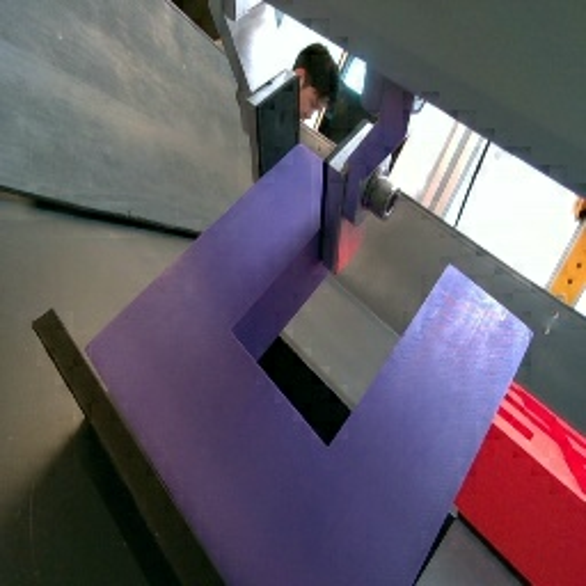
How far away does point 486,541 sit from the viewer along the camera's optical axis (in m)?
0.229

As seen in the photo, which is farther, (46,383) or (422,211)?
(422,211)

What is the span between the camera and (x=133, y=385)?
14.9 centimetres

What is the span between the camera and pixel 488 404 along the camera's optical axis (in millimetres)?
143

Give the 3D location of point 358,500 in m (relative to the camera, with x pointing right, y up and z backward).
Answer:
(0.026, -0.057, -0.129)

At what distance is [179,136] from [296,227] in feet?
0.758

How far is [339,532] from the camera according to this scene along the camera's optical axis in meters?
0.124

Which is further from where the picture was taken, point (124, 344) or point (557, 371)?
point (557, 371)

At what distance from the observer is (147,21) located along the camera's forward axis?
0.355 metres

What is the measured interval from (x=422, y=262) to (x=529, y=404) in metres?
0.205

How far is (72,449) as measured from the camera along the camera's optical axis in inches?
4.88

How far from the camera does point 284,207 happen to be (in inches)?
7.67

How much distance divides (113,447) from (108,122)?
245 mm

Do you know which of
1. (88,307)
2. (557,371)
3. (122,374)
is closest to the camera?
(122,374)

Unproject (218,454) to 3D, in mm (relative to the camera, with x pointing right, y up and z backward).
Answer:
(-26, -46, -136)

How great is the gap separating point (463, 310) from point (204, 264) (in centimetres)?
12.4

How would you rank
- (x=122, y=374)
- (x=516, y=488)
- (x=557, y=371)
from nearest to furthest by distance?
1. (x=122, y=374)
2. (x=516, y=488)
3. (x=557, y=371)

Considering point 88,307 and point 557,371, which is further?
point 557,371

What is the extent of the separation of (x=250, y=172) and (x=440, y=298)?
0.353 m

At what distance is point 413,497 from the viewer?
0.130m

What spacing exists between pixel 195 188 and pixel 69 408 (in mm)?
261

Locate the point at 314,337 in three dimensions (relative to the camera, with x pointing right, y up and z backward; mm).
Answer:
(27, -32, -342)

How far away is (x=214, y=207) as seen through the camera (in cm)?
39.2
